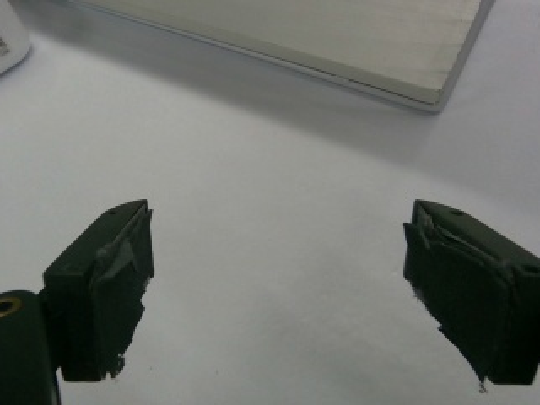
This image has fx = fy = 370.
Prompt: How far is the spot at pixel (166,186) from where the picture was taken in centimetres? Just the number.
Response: 20.2

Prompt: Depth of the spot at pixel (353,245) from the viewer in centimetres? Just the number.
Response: 17.8

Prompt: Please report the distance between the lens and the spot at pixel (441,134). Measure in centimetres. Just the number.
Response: 20.9

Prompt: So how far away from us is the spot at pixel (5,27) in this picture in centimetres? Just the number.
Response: 25.2

